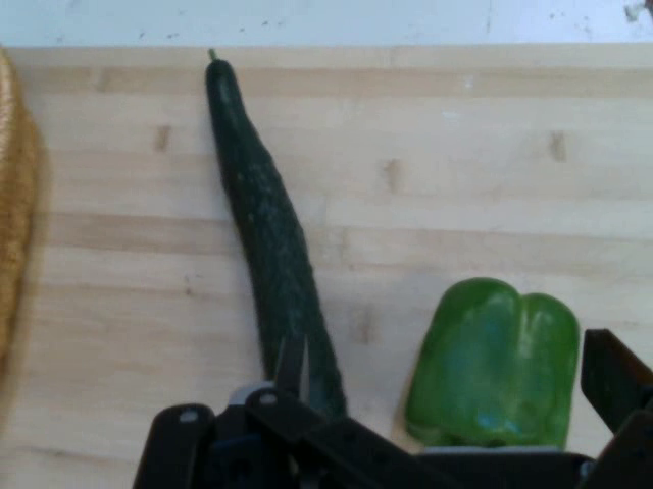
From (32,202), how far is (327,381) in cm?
21.1

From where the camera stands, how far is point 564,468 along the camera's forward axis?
104 millimetres

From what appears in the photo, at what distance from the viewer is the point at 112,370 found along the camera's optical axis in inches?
13.43

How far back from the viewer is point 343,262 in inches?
13.85

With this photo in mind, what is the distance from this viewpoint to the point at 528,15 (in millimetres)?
431

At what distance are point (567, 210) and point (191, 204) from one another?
222mm

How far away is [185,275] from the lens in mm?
362

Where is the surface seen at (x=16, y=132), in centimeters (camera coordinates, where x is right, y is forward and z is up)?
(-16.9, 33.9, 6.1)

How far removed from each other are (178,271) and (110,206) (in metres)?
0.07

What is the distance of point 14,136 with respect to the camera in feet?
1.10

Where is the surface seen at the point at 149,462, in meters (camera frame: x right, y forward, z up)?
(-0.030, 0.107, -0.038)

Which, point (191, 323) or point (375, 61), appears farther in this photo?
point (375, 61)

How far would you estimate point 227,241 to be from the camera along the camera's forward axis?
1.206ft

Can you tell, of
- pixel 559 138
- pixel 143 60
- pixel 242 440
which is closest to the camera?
pixel 242 440

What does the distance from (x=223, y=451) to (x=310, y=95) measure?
0.32 meters

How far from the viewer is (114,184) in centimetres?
39.7

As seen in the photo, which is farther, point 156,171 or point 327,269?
point 156,171
